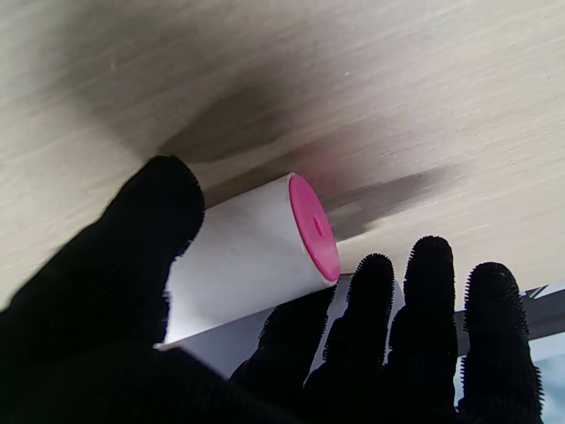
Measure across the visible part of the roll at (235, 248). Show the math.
True size ≈ 3.9 cm
Edge pixels: (220, 204), (258, 311)
Size in the image = sqrt((258 - 220)^2 + (311 - 204)^2) = 114 px
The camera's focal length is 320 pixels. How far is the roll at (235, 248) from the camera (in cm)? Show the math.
Distance from the camera = focal length * true size / size in the image = 320 * 3.9 / 114 = 10.9 cm
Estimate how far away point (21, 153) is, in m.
0.09
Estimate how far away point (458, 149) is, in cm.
13.1
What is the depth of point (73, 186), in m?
0.11
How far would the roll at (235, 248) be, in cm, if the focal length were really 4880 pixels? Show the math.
Distance from the camera = focal length * true size / size in the image = 4880 * 3.9 / 114 = 166.9 cm
